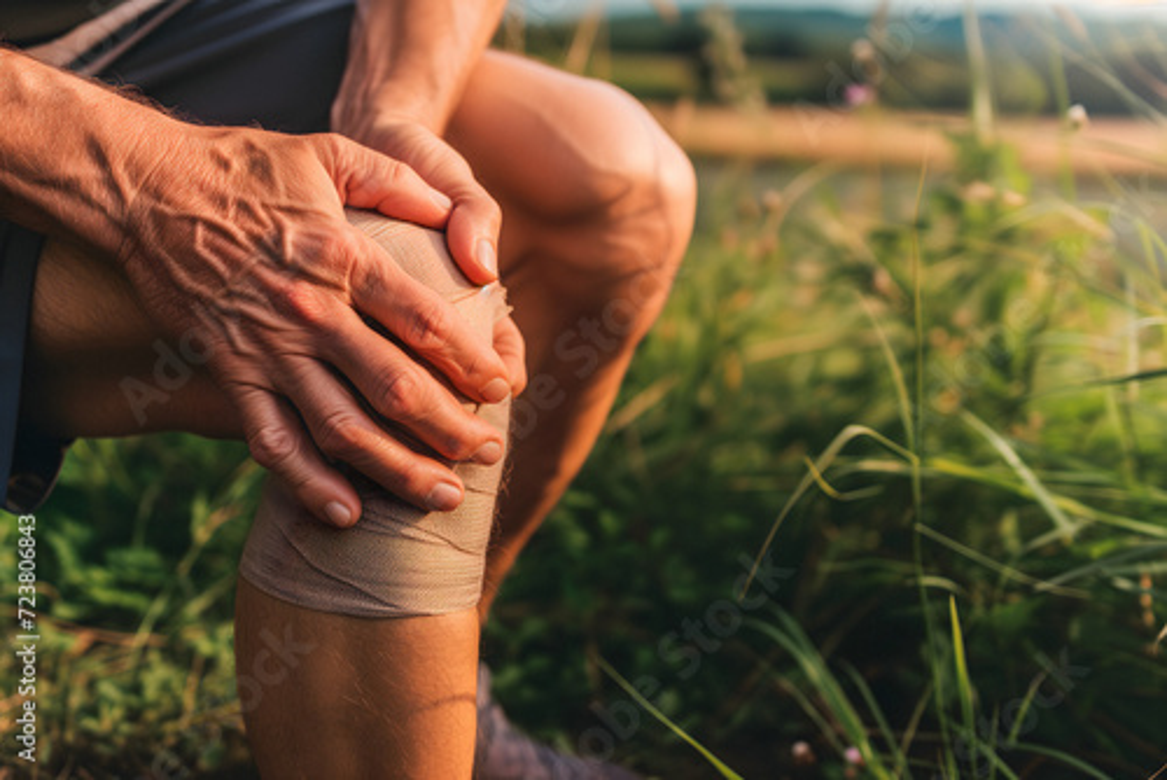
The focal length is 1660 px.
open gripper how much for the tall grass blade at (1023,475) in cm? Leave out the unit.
0.7
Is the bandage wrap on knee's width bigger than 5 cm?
Yes
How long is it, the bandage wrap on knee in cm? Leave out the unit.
18.7
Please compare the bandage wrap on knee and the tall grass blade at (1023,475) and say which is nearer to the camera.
bandage wrap on knee
